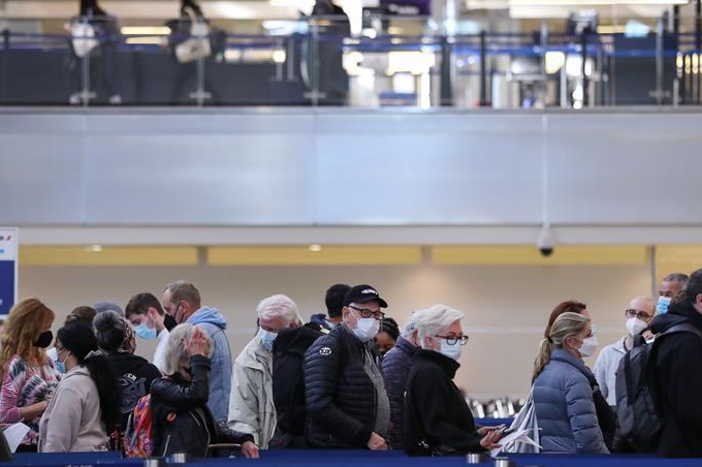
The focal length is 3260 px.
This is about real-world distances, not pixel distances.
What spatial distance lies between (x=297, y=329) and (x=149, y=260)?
22965 millimetres

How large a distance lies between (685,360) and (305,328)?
4.19m

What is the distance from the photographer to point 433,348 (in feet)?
55.8

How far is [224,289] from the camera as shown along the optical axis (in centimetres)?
4211

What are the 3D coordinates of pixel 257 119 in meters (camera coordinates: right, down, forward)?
(-1.12, -1.37, 39.09)

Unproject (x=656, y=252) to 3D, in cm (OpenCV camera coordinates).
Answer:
(390, 24, 4162)

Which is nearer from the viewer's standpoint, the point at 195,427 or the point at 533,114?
the point at 195,427

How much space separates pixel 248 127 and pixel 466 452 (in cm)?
2298

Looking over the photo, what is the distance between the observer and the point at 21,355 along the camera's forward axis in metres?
19.7

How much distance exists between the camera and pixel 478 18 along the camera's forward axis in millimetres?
38164

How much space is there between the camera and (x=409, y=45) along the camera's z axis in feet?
122

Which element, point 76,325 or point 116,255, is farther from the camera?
point 116,255

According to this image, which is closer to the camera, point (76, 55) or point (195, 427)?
point (195, 427)

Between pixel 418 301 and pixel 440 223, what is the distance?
2.35 meters

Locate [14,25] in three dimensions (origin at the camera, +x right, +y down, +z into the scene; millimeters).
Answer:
(-3926, -2430, 38149)

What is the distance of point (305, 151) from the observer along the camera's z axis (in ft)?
129

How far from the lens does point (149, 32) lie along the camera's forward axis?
3738 cm

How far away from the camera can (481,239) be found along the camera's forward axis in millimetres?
40207

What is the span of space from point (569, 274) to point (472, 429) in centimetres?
2551

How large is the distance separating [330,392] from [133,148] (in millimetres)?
22617

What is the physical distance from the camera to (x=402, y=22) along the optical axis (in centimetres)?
3736
